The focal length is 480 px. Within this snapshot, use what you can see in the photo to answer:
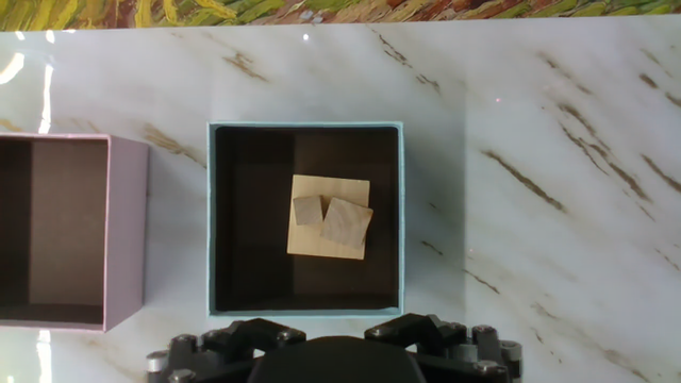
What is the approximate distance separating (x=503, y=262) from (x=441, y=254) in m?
0.055

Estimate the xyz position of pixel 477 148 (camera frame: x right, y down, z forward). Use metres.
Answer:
(0.118, -0.034, 0.423)

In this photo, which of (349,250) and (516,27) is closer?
(349,250)

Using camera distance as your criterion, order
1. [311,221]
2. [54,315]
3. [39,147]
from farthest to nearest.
[39,147] > [54,315] > [311,221]

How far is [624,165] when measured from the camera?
426mm

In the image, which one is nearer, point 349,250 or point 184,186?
point 349,250

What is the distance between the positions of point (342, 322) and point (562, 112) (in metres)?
0.268

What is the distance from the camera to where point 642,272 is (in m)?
0.425

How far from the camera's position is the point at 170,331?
41.9 centimetres

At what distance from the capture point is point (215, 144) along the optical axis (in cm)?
36.3

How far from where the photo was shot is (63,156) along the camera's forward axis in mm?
415

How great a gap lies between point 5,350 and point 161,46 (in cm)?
29.7

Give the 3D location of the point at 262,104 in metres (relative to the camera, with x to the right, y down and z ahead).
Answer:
(-0.071, -0.072, 0.420)

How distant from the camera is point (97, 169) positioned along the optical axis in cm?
41.6

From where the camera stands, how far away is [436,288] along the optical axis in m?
0.422

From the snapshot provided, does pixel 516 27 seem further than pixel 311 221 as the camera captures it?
Yes

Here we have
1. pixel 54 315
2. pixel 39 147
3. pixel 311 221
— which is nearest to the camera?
pixel 311 221

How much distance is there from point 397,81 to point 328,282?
18.6cm

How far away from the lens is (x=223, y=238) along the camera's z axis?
392mm

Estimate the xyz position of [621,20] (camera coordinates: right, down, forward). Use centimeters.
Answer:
(24.6, -14.7, 42.6)

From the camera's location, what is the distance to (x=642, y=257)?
0.425 meters

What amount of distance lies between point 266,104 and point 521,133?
0.740ft

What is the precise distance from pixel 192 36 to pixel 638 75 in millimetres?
394
